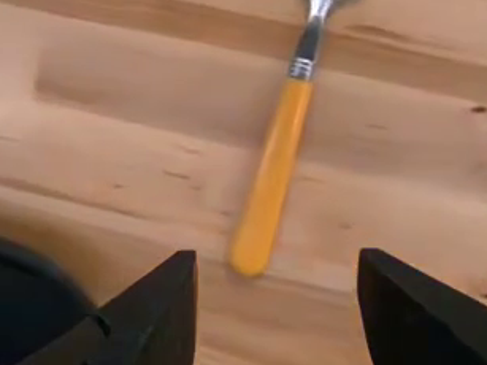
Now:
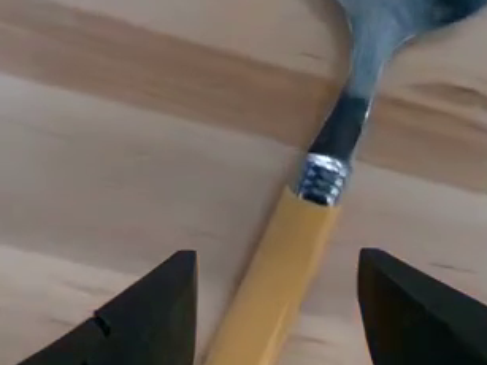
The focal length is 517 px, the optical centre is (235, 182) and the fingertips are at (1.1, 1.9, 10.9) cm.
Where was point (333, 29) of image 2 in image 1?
[300, 0]
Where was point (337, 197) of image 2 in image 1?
[309, 77]
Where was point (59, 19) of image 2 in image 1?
[188, 9]
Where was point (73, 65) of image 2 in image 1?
[192, 29]
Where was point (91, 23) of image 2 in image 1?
[200, 9]
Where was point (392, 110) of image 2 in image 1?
[337, 40]
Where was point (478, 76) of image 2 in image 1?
[377, 20]
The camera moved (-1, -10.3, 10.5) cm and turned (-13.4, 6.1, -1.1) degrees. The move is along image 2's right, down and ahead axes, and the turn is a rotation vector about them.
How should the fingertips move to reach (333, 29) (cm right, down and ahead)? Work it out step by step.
Match in image 1: (300, 0)
Lens distortion: small
Without the rotation = (300, 0) rotated by (13.4, -6.1, 1.1) degrees = (254, -148)
Shift in y = -148 - 29 = -177 px
Pixels from centre = -148 - 182 = -330 px
Depth = (focal length * move down - pixels from centre * move ahead) / shift = (517 * (-10.3) - (-330) * 10.5) / (-177) = (-5325.1 - (-3465)) / (-177) = -1860.1 / (-177) = 10.5 cm
Right of the camera = (x - centre x) * depth / focal length = (333 - 235) * 10.5 / 517 = 2.0 cm
Down from the camera = (y - centre y) * depth / focal length = (29 - 182) * 10.5 / 517 = -3.1 cm
Offset = (right, down, depth) - fingertips = (2.0, -3.1, 10.5) - (1.1, 1.9, 10.9) = (0.9, -5.0, -0.4) cm
Between the fingers? no
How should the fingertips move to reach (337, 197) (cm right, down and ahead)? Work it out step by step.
Match in image 1: (309, 77)
Lens distortion: small
Without the rotation = (309, 77) rotated by (13.4, -6.1, 1.1) degrees = (260, -55)
Shift in y = -55 - 197 = -252 px
Pixels from centre = -55 - 182 = -237 px
Depth = (focal length * move down - pixels from centre * move ahead) / shift = (517 * (-10.3) - (-237) * 10.5) / (-252) = (-5325.1 - (-2488.5)) / (-252) = -2836.6 / (-252) = 11.3 cm
Right of the camera = (x - centre x) * depth / focal length = (337 - 235) * 11.3 / 517 = 2.2 cm
Down from the camera = (y - centre y) * depth / focal length = (197 - 182) * 11.3 / 517 = 0.3 cm
Offset = (right, down, depth) - fingertips = (2.2, 0.3, 11.3) - (1.1, 1.9, 10.9) = (1.1, -1.6, 0.4) cm
Between the fingers? maybe
